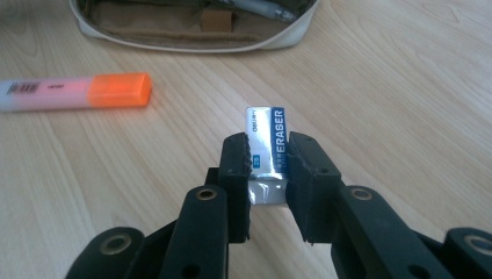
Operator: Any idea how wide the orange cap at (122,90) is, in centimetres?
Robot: 2.3 cm
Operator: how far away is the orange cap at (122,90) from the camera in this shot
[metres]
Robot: 0.174 m
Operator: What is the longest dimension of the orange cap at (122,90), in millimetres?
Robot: 42 mm
